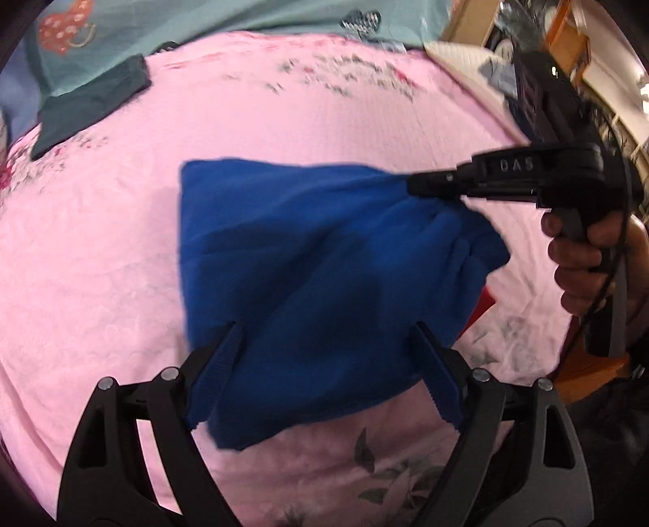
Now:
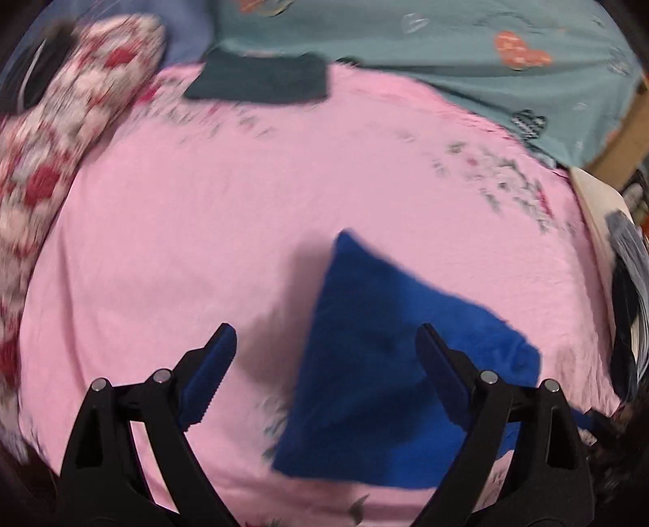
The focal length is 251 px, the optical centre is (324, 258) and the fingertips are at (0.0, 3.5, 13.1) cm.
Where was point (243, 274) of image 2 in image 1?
[114, 263]
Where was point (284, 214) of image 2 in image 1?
[132, 193]
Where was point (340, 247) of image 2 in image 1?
[185, 179]
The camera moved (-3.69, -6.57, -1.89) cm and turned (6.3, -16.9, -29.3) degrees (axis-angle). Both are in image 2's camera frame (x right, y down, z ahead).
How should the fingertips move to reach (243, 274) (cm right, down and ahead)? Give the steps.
Match in image 1: (114, 263)
Lens distortion: too large to triangulate
Estimated depth ≈ 22.1 cm
Right of the camera ≈ -7.4 cm
Down from the camera ≈ 1.5 cm
From the fingertips = (right, down, depth) - fingertips = (-7.4, 1.5, 22.1) - (0.0, 3.5, 13.1) = (-7.4, -2.0, 9.0) cm
If I closed now, would that point be between the fingertips? no
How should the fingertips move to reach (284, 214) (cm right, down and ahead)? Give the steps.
Match in image 1: (132, 193)
Lens distortion: too large to triangulate
Estimated depth ≈ 25.8 cm
Right of the camera ≈ -4.2 cm
Down from the camera ≈ -4.7 cm
From the fingertips = (right, down, depth) - fingertips = (-4.2, -4.7, 25.8) - (0.0, 3.5, 13.1) = (-4.2, -8.2, 12.7) cm
If I closed now, would that point be between the fingertips? no
